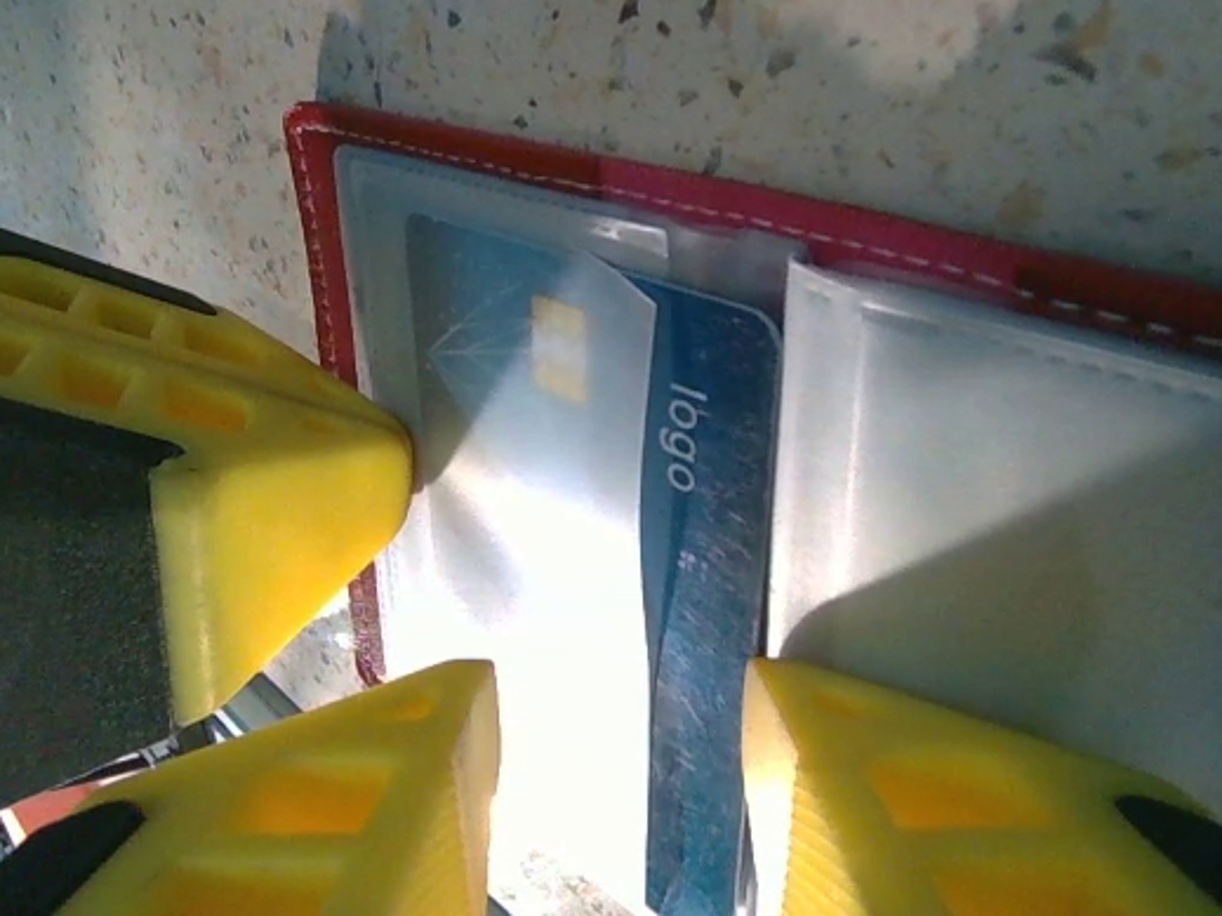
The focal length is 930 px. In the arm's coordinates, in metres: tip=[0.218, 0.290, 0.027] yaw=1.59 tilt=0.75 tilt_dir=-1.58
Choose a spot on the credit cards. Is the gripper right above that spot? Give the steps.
Credit cards: at (702, 472)
Where the gripper would land: (700, 638)
Error right in the picture ≈ -0.001 m
Error up in the picture ≈ 0.021 m
Picture right, in the arm's axes = (cos(yaw), sin(yaw)) = (cos(1.59), sin(1.59)) = (-0.019, 1.000)
Picture up, in the arm's axes = (-sin(yaw), cos(yaw)) = (-1.000, -0.019)
Move = error right × picture right + error up × picture up = -0.001 × (-0.019, 1.000) + 0.021 × (-1.000, -0.019) = (-0.021, -0.001) m
New position = tip + move = (0.218, 0.290) + (-0.021, -0.001) = (0.197, 0.289) m
Distance to move = √((-0.021)² + (-0.001)²) = 0.021 m
Lined up (within 0.02 m)? 0.021 ≥ 0.02, so no
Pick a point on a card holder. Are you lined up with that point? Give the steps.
Card holder: at (839, 224)
Where the gripper would land: (700, 638)
Error right in the picture ≈ 0.010 m
Error up in the picture ≈ 0.048 m
Picture right, in the arm's axes = (cos(yaw), sin(yaw)) = (cos(1.59), sin(1.59)) = (-0.019, 1.000)
Picture up, in the arm's axes = (-sin(yaw), cos(yaw)) = (-1.000, -0.019)
Move = error right × picture right + error up × picture up = 0.010 × (-0.019, 1.000) + 0.048 × (-1.000, -0.019) = (-0.048, 0.009) m
New position = tip + move = (0.218, 0.290) + (-0.048, 0.009) = (0.170, 0.299) m
Distance to move = √((-0.048)² + 0.009²) = 0.049 m
Lined up (within 0.02 m)? 0.049 ≥ 0.02, so no
